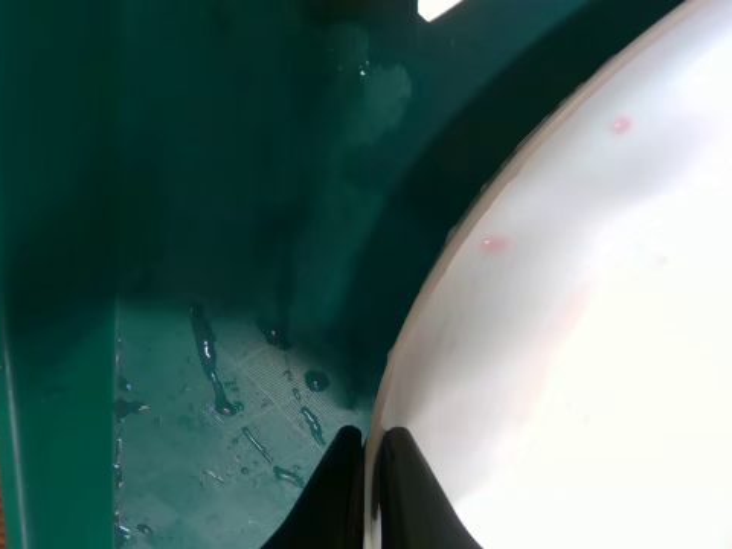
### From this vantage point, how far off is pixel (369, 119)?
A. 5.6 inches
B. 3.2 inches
B

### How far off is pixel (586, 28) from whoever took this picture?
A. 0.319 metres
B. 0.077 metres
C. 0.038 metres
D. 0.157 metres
B

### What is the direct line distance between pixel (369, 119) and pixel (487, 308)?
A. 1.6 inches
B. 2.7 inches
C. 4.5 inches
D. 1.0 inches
A

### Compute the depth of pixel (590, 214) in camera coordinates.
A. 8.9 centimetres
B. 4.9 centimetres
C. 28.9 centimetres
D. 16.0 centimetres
A

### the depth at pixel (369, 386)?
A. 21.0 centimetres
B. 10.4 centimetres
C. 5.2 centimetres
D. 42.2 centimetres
B

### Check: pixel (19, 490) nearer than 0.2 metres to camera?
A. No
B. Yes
B

